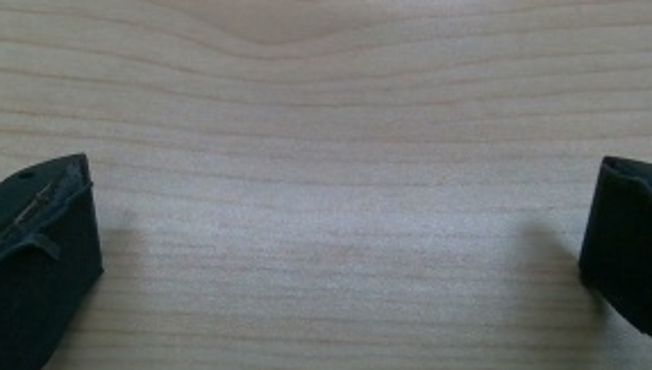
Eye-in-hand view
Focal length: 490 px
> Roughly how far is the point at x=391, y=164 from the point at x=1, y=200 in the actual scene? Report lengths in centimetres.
7.2
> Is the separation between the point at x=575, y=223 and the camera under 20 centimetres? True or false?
true
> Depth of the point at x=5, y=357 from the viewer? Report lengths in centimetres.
6.1
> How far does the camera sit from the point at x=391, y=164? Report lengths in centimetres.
10.6
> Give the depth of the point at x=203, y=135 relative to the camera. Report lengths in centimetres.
10.6
